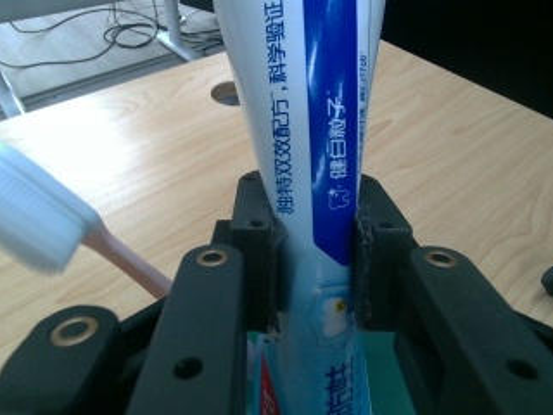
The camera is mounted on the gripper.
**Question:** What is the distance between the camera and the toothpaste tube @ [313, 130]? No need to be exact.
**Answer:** It's 8 cm away.

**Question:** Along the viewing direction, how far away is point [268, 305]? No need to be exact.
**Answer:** It's 8 cm away.

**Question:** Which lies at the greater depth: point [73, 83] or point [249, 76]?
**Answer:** Point [73, 83] is farther.

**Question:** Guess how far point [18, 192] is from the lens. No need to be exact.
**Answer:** I'd estimate 8 cm.

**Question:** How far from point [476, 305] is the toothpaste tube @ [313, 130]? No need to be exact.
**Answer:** I'd say 4 cm.

